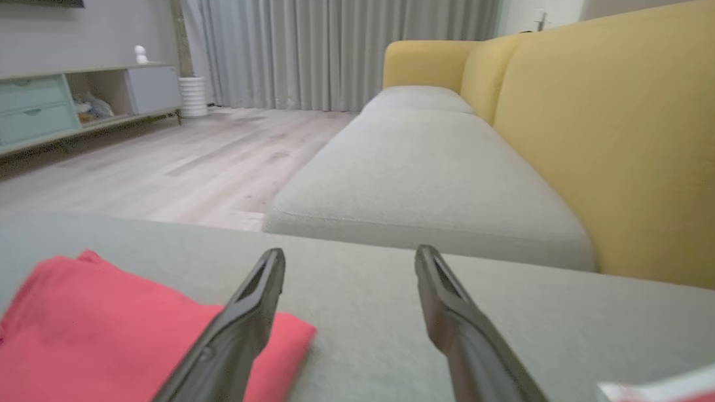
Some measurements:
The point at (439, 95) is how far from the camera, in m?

2.0 metres

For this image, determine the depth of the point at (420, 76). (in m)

2.6 metres

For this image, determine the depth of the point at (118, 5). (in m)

2.5 metres

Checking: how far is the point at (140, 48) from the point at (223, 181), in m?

1.8 metres

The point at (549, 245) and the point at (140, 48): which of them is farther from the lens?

the point at (140, 48)

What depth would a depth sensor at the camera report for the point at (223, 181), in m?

1.6 metres

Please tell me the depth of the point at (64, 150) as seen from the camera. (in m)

2.0 metres

